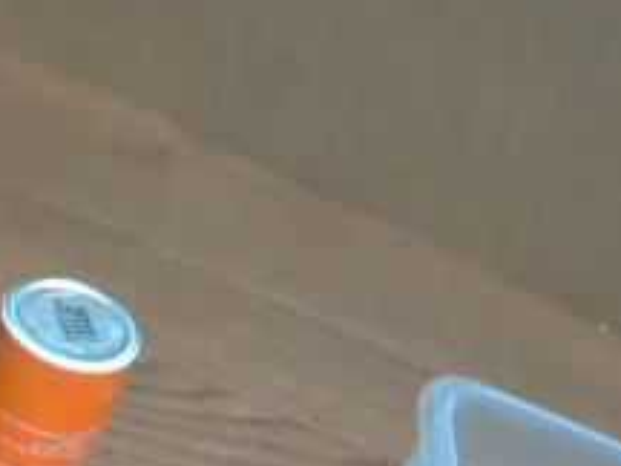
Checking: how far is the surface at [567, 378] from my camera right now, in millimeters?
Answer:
About 562 mm
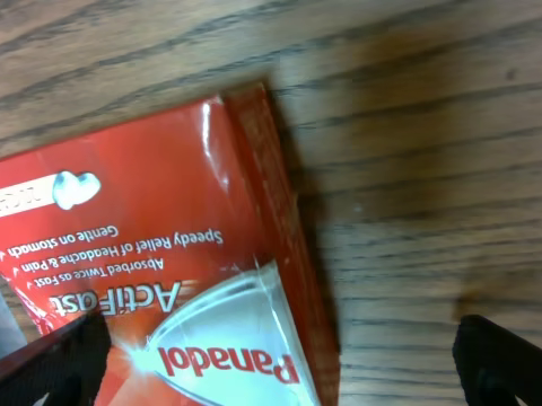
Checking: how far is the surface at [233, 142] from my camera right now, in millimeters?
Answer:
About 74 mm
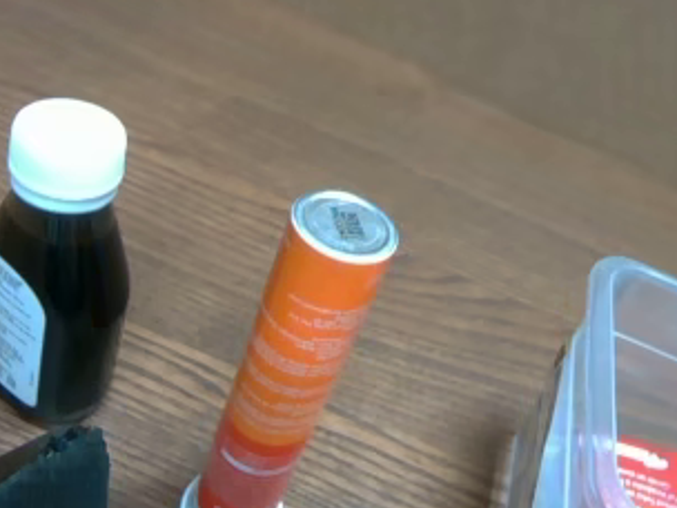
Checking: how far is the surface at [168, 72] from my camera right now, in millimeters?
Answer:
About 479 mm
